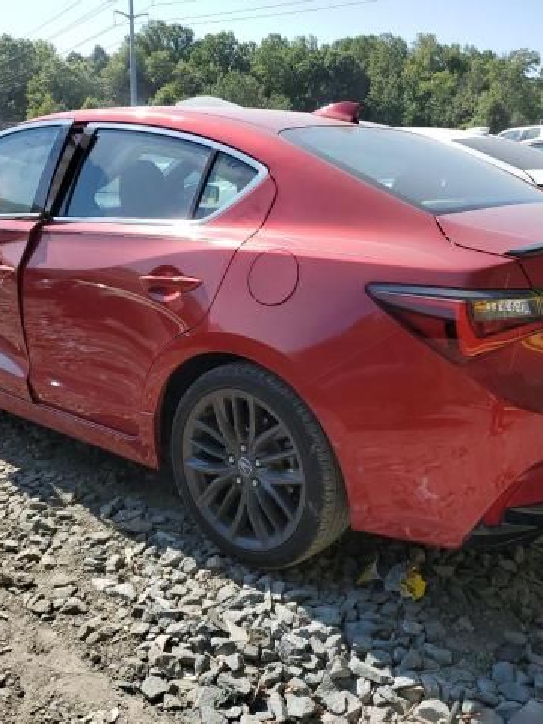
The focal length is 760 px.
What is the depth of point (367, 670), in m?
2.238
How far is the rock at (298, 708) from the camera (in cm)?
211.8
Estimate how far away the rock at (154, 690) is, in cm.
220.9
